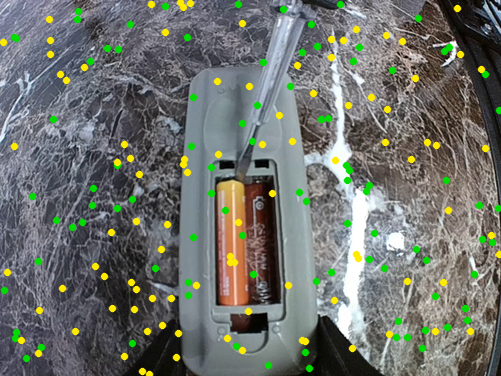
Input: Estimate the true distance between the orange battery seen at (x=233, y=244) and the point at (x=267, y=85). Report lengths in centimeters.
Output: About 5.2 centimeters
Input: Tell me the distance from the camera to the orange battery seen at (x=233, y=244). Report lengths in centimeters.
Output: About 8.8 centimeters
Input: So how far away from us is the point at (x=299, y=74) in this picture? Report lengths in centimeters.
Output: About 14.0 centimeters
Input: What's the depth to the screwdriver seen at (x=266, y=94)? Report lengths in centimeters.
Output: About 7.9 centimeters
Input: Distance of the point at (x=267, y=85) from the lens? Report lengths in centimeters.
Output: About 7.7 centimeters
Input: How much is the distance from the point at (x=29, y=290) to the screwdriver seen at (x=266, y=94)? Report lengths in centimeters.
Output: About 14.3 centimeters
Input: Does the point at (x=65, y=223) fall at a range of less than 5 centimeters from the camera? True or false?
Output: False
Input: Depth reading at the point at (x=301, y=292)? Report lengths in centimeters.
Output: About 8.4 centimeters
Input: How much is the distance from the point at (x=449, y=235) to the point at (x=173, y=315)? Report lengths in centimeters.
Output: About 13.5 centimeters
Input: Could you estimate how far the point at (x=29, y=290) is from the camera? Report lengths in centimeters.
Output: About 10.0 centimeters
